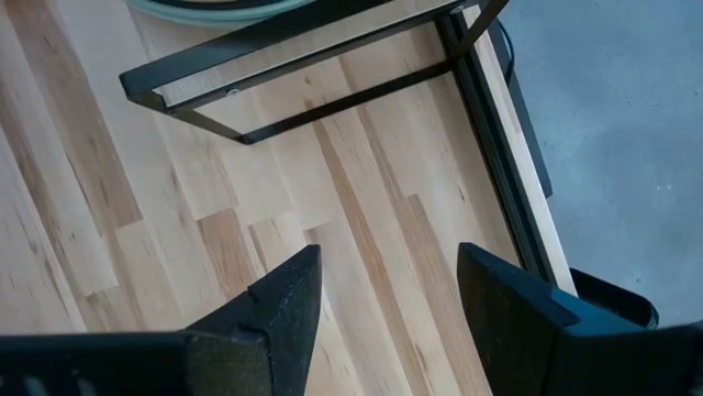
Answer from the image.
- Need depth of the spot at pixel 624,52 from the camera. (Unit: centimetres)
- The spot at pixel 624,52 sits about 118.6 centimetres away.
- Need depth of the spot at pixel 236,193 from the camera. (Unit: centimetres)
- The spot at pixel 236,193 sits about 33.2 centimetres away.
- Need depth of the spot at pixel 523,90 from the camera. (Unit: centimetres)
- The spot at pixel 523,90 sits about 117.4 centimetres away.
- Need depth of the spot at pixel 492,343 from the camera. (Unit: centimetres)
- The spot at pixel 492,343 sits about 8.3 centimetres away.
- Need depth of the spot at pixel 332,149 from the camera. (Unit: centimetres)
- The spot at pixel 332,149 sits about 33.4 centimetres away.
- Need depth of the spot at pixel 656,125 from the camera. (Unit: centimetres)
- The spot at pixel 656,125 sits about 119.8 centimetres away.
